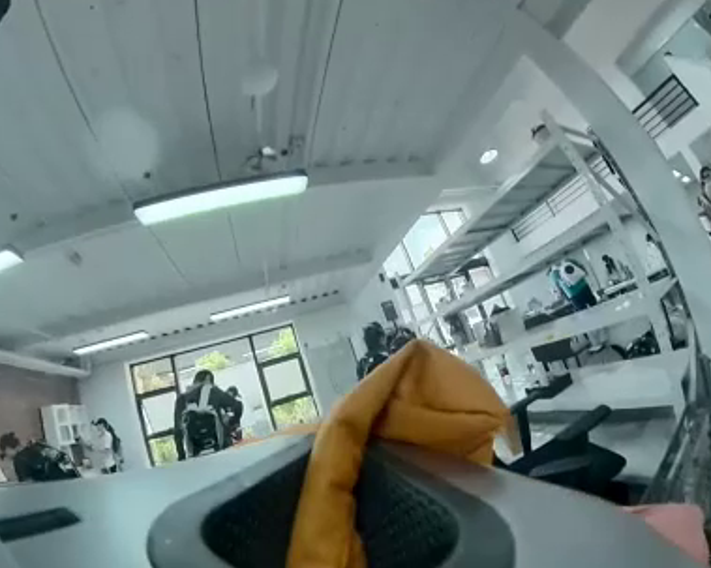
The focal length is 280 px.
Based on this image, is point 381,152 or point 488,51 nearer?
point 488,51

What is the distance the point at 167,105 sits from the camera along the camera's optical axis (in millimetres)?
1323

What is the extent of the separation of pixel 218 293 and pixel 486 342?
3.313 metres

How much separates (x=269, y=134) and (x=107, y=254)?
196.8cm

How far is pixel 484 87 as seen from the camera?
71.06 inches

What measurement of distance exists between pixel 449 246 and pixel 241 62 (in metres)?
1.823

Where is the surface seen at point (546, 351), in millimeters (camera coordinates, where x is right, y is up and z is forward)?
(1622, -553, 2108)

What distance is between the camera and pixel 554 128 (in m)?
1.096

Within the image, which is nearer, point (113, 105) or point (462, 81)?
point (113, 105)

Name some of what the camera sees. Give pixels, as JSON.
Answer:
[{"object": "orange pillow", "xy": [329, 546]}]

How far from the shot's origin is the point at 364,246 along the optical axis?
4.187 meters

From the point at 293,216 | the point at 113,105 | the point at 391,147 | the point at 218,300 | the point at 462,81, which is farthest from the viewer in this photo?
the point at 218,300

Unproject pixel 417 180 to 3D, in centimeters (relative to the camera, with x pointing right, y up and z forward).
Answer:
(60.9, 101.6, 268.9)

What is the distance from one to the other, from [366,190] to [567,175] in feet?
5.920

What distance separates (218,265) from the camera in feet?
10.574

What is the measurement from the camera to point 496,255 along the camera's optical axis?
6.797 m

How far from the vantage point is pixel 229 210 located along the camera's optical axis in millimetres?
2422

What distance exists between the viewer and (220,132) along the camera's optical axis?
1656 mm
